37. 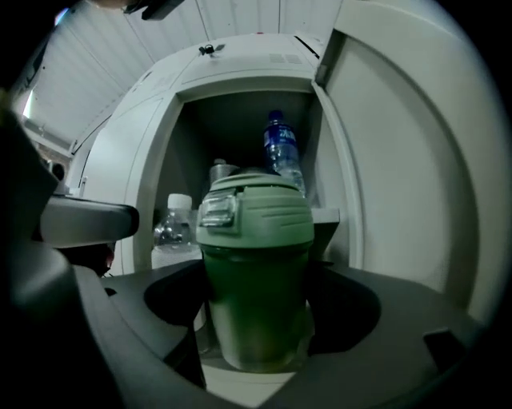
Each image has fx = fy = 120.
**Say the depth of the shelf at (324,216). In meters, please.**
approx. 0.151 m

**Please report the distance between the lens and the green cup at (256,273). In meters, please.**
approx. 0.071 m

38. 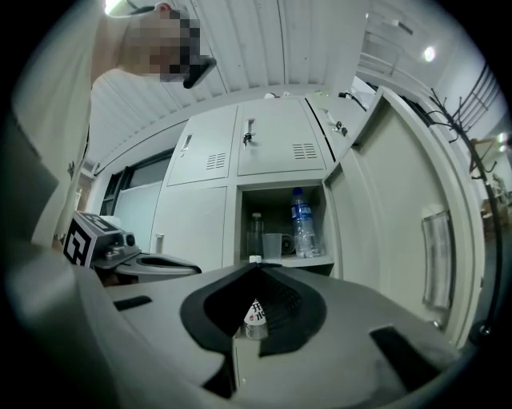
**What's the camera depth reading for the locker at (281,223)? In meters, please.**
approx. 0.567 m

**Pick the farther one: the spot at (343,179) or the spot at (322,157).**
the spot at (322,157)

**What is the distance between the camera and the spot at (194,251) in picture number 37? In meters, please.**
approx. 0.125 m

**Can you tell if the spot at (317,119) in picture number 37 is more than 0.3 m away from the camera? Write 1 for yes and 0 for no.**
0

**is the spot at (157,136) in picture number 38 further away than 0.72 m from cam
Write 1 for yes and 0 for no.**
1

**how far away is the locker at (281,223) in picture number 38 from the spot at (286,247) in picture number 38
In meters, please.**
approx. 0.136 m

